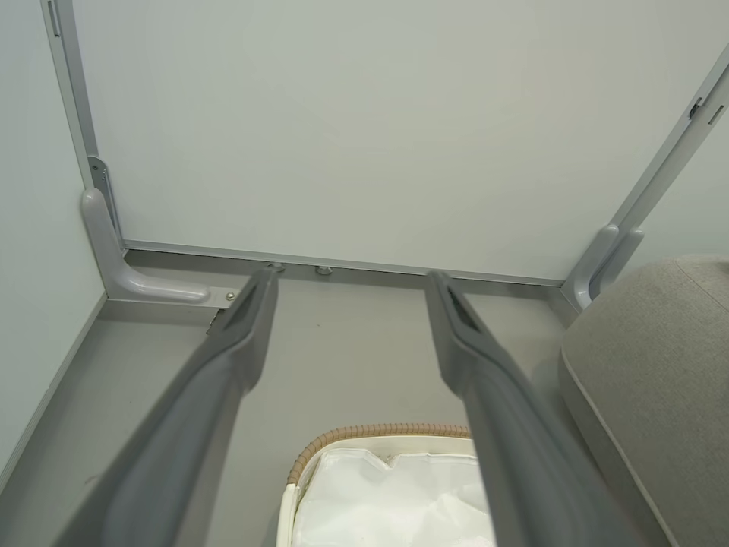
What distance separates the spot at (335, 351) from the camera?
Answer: approximately 67.2 cm
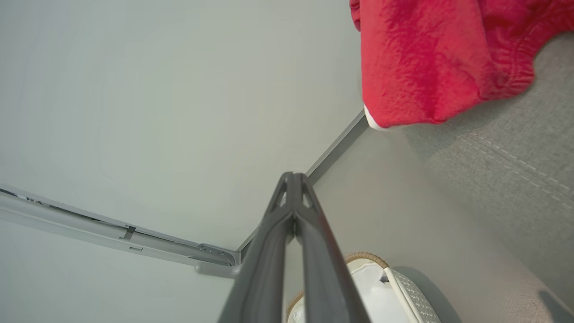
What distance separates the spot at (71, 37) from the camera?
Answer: approximately 45.6 cm
